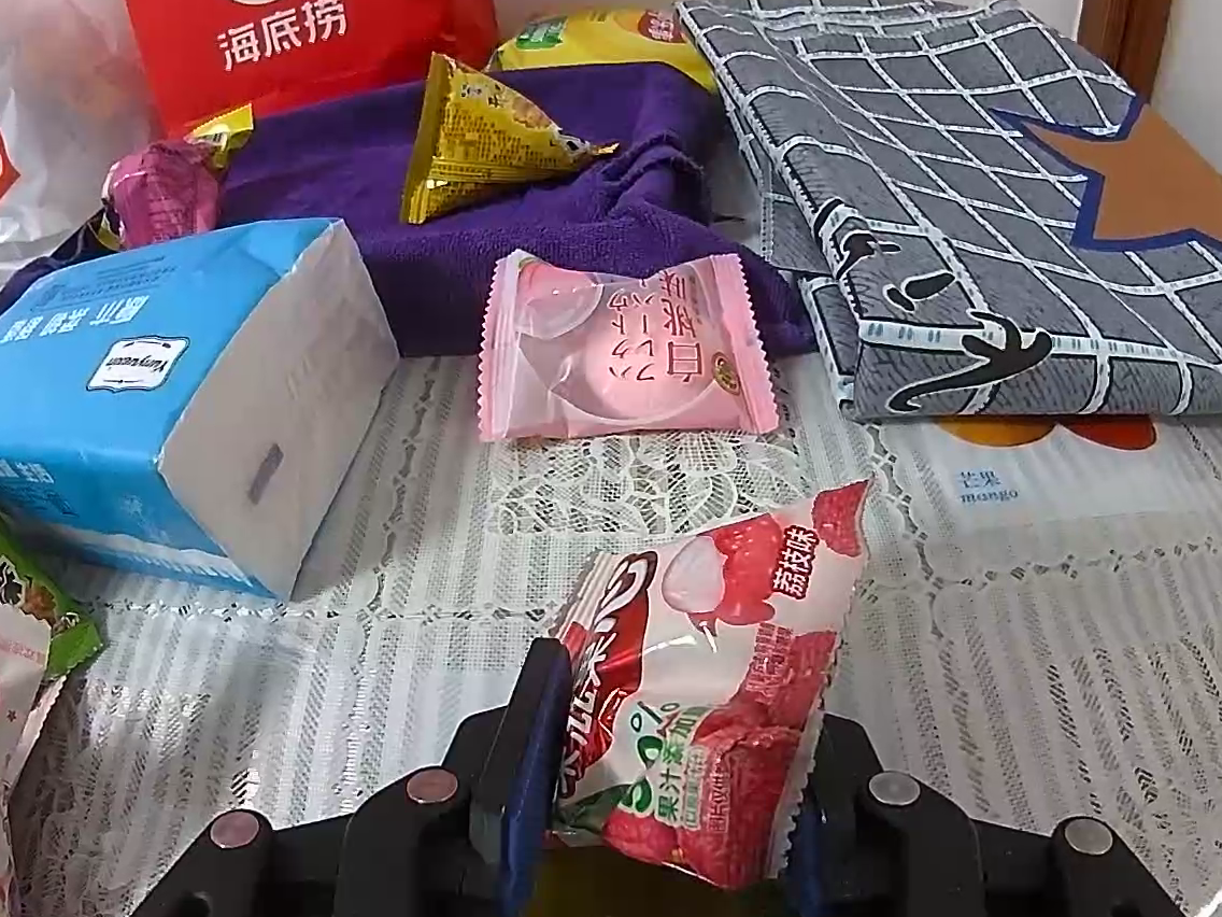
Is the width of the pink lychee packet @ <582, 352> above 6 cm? No
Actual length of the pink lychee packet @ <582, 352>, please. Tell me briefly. 6.9 cm, roughly.
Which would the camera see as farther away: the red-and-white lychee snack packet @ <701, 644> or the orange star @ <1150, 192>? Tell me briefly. the orange star
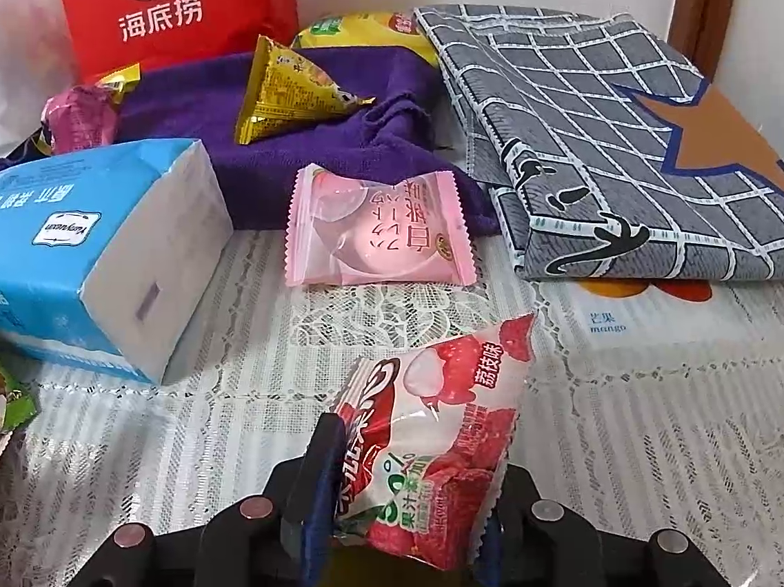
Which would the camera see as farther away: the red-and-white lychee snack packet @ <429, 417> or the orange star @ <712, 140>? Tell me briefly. the orange star
